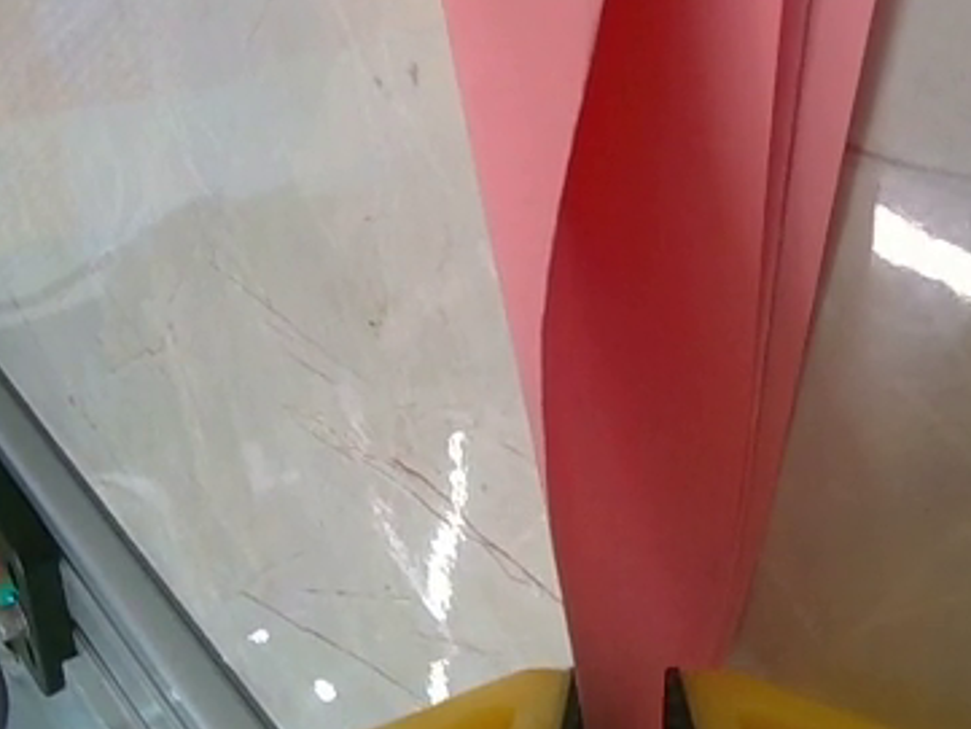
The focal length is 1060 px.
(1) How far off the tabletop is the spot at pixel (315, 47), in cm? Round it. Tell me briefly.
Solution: Its height is 0 centimetres.
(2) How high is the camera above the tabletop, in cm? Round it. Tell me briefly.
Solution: It's 6 centimetres up.
